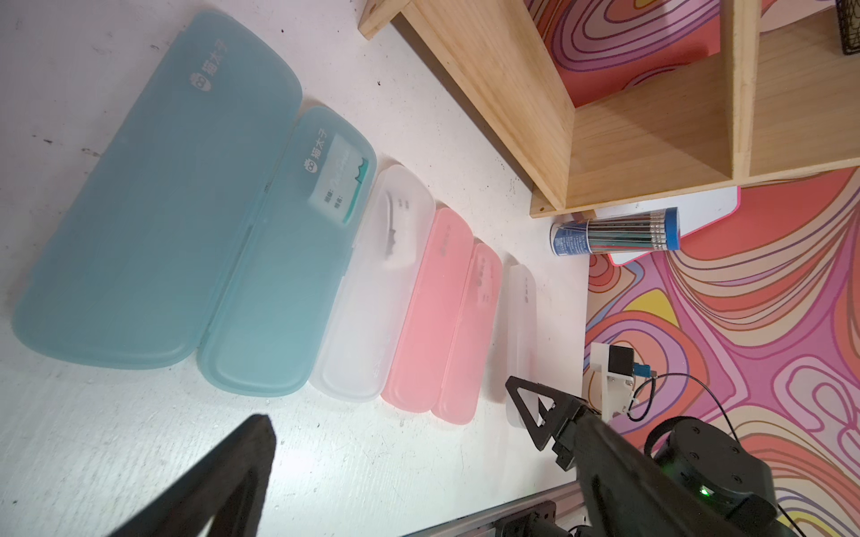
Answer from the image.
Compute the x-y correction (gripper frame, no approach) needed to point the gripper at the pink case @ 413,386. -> Move 19mm left and 161mm down.
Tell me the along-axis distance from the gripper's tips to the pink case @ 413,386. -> Around 163mm to go.
